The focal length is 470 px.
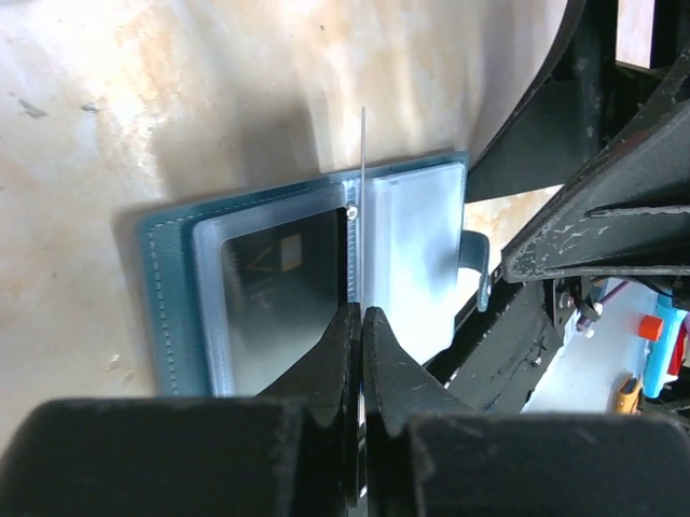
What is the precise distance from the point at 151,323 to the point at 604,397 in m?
0.656

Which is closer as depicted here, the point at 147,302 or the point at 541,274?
the point at 147,302

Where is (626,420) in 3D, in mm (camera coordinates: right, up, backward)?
(20, -11, -32)

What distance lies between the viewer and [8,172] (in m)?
0.103

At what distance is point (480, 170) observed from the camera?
226 millimetres

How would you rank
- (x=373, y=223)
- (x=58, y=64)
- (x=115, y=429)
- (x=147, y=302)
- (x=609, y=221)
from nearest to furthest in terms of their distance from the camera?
1. (x=115, y=429)
2. (x=58, y=64)
3. (x=147, y=302)
4. (x=609, y=221)
5. (x=373, y=223)

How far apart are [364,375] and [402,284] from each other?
11.1cm

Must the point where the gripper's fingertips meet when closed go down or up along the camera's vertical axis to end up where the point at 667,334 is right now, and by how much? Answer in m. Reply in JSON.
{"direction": "down", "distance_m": 0.105}

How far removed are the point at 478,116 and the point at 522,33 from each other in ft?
0.185

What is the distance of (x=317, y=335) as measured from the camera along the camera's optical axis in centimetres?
18.0

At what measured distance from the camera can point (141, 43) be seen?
115 millimetres

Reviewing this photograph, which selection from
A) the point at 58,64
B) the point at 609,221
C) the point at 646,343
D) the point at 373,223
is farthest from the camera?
the point at 646,343

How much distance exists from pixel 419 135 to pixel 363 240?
5.6 centimetres

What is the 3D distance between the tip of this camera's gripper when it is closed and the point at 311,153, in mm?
59

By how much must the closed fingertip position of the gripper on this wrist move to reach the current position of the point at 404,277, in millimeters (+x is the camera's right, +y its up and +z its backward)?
(21, 11, -50)

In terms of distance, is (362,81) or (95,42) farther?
(362,81)

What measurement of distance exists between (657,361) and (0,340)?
0.915m

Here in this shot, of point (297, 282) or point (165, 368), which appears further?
point (297, 282)

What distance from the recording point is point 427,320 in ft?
0.721

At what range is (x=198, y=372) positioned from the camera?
5.80 inches

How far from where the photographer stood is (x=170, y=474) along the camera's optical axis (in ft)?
0.100

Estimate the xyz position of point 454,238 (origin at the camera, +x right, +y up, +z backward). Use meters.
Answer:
(0.051, 0.009, -0.215)

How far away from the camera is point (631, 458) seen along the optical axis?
0.098 ft

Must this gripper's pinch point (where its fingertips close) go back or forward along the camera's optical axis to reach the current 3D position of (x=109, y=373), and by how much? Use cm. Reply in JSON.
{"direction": "back", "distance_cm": 1.9}

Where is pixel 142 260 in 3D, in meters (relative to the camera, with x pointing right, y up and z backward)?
(-0.055, 0.000, -0.128)

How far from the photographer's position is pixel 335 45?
0.516 ft

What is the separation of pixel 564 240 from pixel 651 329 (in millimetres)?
639
